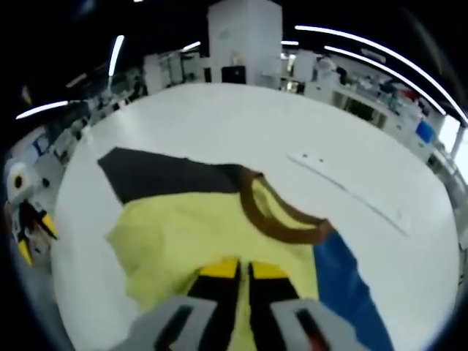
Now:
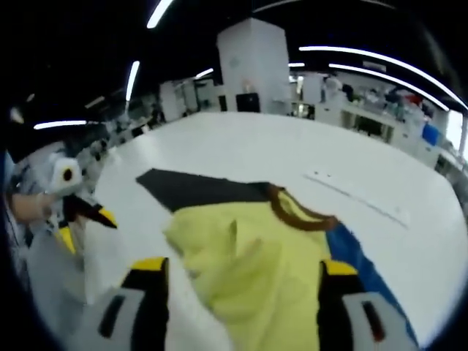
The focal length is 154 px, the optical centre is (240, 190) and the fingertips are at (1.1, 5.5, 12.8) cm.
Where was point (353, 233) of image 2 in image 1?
[348, 244]
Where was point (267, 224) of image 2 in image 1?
[233, 228]
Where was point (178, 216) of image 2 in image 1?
[126, 211]
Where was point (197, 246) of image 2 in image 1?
[139, 260]
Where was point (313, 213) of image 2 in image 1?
[298, 213]
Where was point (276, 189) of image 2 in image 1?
[251, 175]
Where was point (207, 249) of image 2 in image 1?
[148, 267]
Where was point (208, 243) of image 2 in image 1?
[153, 256]
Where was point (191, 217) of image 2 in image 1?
[139, 216]
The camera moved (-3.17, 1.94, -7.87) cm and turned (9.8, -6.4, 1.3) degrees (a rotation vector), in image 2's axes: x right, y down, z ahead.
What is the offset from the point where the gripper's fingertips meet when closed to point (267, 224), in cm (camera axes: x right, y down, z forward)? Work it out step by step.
Match in image 1: (233, 228)
Lens distortion: small
Without the rotation = (233, 228) rotated by (-9.8, 6.4, -1.3) degrees = (252, 258)
Shift in y = 258 - 224 = 34 px
Pixels from centre = 258 - 190 = 68 px
Depth = (focal length * move down - pixels from centre * move ahead) / shift = (154 * 1.94 - 68 * (-7.87)) / 34 = (298.76 - (-535.16)) / 34 = 833.92 / 34 = 24.5 cm
Right of the camera: about 4.3 cm
Down from the camera: about 5.6 cm
Offset = (right, down, depth) - fingertips = (4.3, 5.6, 24.5) - (1.1, 5.5, 12.8) = (3.2, 0.1, 11.7) cm
Is that point where the fingertips would close? no
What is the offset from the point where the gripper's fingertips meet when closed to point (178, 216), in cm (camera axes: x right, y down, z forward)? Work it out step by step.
Match in image 1: (126, 211)
Lens distortion: too large to triangulate
Estimated depth: about 27.8 cm
Right of the camera: about -12.2 cm
Down from the camera: about 5.0 cm
Offset = (right, down, depth) - fingertips = (-12.2, 5.0, 27.8) - (1.1, 5.5, 12.8) = (-13.3, -0.5, 15.0) cm
Is that point where the fingertips would close? no
